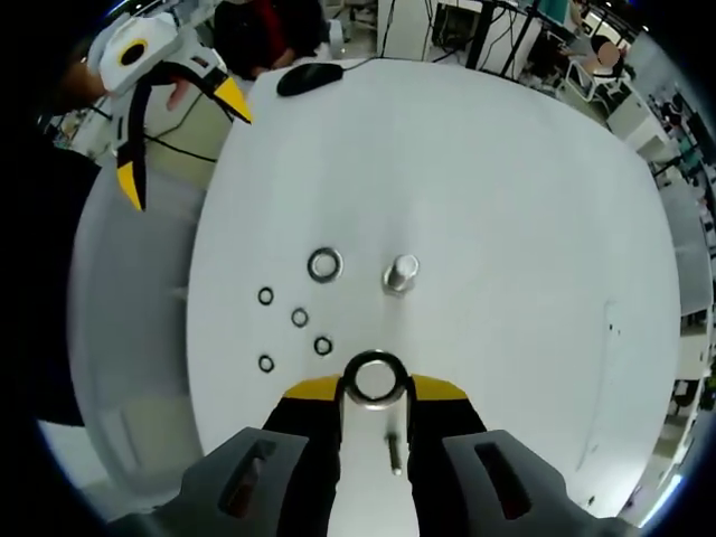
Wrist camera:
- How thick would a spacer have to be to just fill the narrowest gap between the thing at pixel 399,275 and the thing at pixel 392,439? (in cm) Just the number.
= 13.8
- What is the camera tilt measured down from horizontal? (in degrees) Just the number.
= 78
